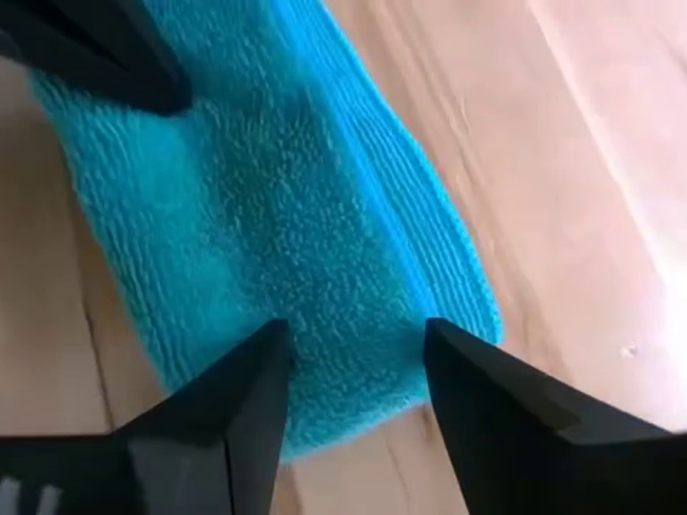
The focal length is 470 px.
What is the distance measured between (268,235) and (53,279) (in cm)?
5.5

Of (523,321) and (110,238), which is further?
(523,321)

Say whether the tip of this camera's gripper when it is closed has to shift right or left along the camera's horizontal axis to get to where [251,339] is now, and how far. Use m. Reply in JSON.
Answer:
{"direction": "left", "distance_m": 0.023}

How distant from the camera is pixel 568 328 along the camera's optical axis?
134 mm

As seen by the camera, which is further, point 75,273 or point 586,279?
point 586,279

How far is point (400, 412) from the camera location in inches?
4.69

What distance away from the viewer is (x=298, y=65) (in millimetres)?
120

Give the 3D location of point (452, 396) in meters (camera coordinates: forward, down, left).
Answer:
(0.090, 0.027, -0.021)

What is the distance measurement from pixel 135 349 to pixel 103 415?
0.054 feet

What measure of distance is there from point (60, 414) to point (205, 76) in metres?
0.09

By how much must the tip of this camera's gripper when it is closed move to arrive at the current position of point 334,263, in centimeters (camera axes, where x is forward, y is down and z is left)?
(0.4, -1.7, 0.7)

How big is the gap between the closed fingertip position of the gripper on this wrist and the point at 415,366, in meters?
0.01

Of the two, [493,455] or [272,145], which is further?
[272,145]

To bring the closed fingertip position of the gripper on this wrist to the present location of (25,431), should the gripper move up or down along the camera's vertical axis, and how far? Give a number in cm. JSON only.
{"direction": "down", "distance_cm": 2.1}

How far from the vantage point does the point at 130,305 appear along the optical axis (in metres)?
0.11

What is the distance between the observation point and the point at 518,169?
0.14 meters

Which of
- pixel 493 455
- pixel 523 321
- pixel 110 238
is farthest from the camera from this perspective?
pixel 523 321

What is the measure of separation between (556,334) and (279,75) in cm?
10.3

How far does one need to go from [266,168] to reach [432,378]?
65mm

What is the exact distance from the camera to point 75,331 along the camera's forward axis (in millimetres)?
109

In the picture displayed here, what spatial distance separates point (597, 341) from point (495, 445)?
0.254 feet

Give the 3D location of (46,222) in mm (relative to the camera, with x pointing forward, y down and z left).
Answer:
(115, -9, 76)

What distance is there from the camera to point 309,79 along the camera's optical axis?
120 millimetres

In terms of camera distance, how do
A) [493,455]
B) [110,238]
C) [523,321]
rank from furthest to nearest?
1. [523,321]
2. [110,238]
3. [493,455]

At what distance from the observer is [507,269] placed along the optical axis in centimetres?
13.5

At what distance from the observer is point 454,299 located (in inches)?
4.55

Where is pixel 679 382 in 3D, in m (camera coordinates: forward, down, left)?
(0.136, 0.036, -0.095)
